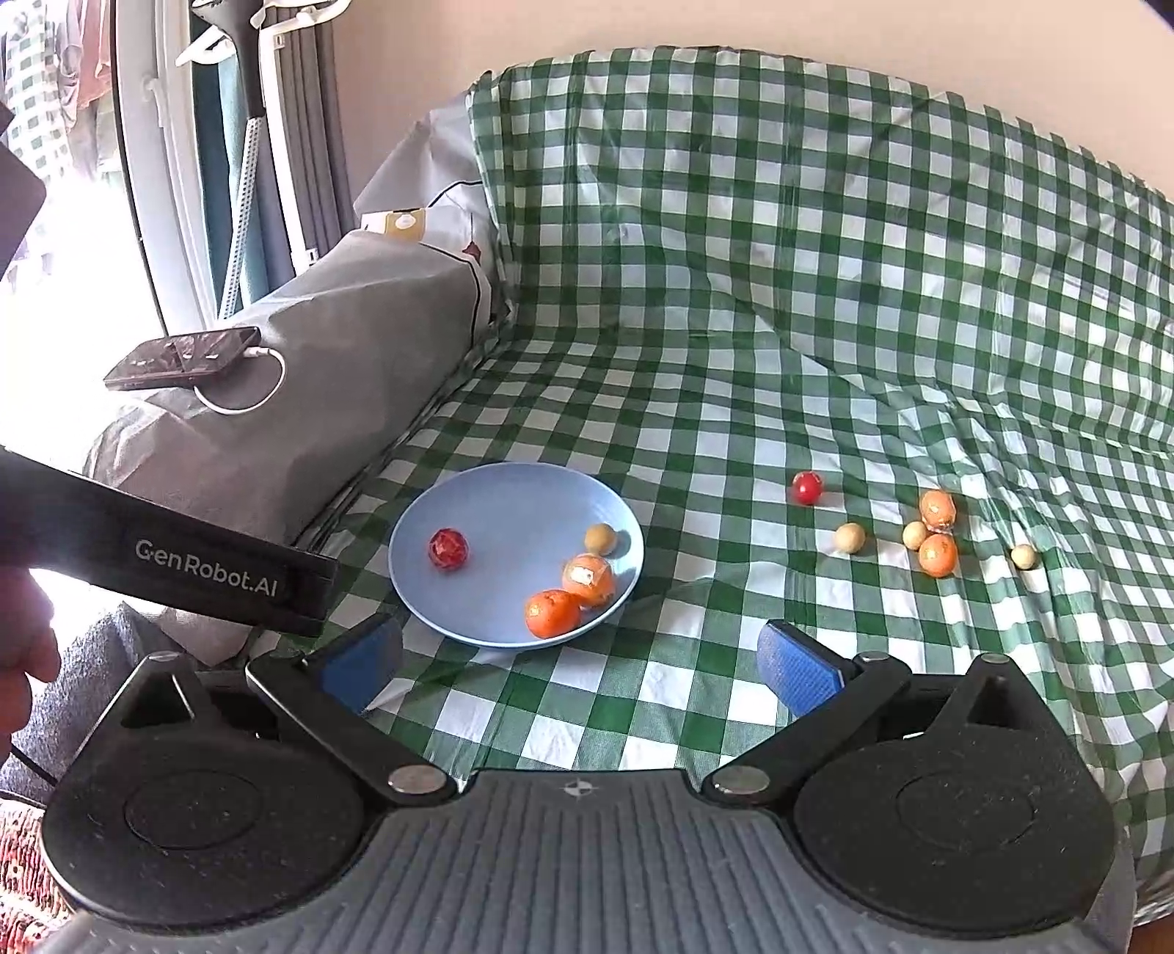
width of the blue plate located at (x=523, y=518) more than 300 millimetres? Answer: No.
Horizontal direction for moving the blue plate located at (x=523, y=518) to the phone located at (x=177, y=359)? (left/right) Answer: Left.
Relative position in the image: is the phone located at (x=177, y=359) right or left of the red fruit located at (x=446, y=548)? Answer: Left.
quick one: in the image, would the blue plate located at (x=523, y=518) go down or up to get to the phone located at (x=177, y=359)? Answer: Up.
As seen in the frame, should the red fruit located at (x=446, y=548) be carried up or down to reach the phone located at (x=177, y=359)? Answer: Up.
